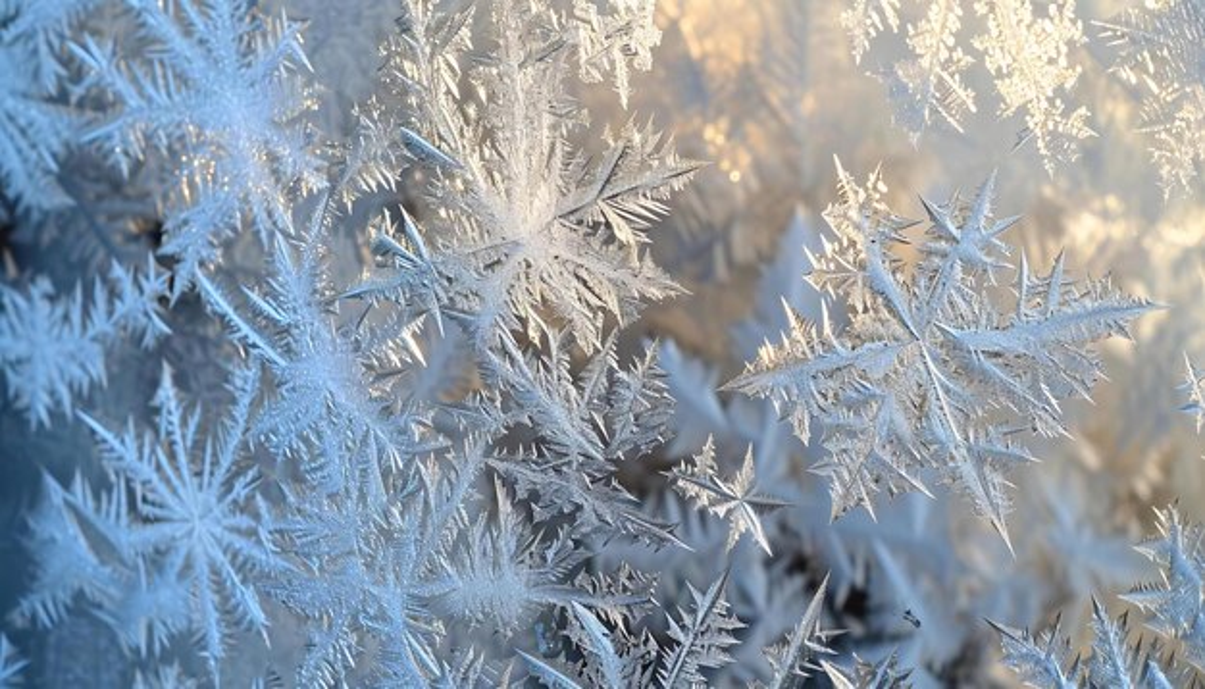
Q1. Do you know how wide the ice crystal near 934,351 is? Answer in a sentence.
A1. The estimated width of the ice crystal near 934,351 is 1.4 centimeters.

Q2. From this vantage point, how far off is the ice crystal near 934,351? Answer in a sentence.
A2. The ice crystal near 934,351 sits 6.4 centimeters from the camera.

